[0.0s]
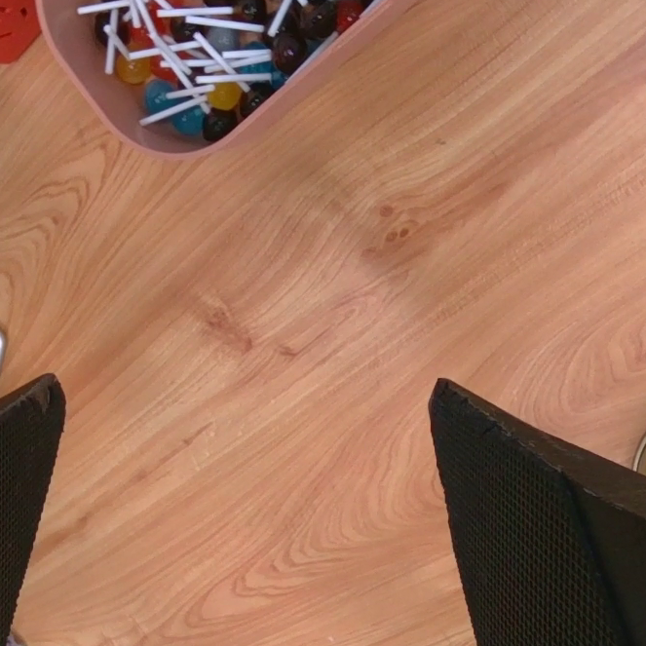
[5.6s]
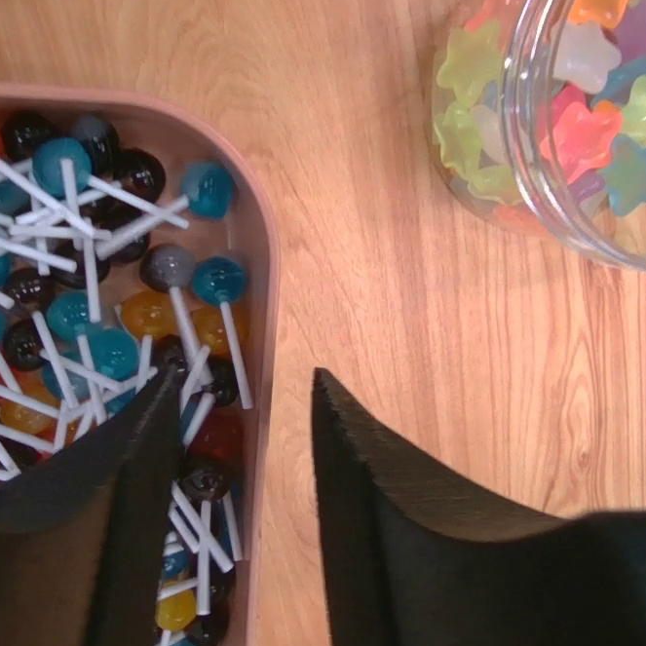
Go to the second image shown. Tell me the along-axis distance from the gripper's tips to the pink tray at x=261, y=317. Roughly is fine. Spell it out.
twenty-three millimetres
